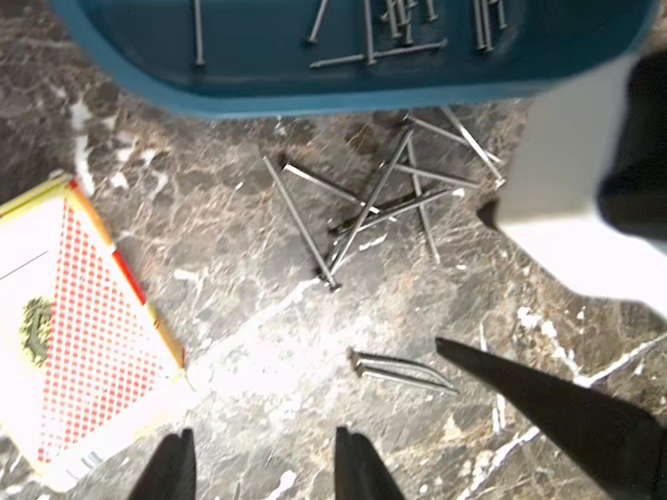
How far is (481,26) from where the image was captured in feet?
0.772

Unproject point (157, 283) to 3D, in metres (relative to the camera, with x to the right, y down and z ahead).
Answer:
(-0.080, 0.014, 0.189)

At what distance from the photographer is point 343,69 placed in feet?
0.675

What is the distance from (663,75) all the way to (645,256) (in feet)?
0.082

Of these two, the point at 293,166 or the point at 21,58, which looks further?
the point at 293,166

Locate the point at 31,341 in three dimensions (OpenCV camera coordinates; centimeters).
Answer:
(-11.4, 3.3, 15.3)

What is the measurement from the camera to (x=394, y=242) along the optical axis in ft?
0.799

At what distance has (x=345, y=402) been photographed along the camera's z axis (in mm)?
248

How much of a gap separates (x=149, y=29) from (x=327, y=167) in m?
0.100

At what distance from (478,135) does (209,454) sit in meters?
0.213

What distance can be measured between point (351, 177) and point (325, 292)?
0.186 ft

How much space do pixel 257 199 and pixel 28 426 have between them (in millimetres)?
126

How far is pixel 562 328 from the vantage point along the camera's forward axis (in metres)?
0.314

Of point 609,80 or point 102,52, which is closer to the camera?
point 609,80

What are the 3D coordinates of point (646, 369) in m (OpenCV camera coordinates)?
(0.218, 0.077, 0.360)

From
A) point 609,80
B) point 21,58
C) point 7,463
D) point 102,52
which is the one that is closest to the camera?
point 609,80

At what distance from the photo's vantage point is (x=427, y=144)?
24.2cm

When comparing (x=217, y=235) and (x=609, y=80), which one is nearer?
(x=609, y=80)

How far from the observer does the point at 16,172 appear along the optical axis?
0.155 meters

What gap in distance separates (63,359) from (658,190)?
0.182 meters

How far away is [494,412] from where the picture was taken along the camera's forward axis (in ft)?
0.983

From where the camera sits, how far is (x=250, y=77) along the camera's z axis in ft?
0.609

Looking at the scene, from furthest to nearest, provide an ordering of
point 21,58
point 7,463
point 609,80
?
point 7,463 → point 21,58 → point 609,80
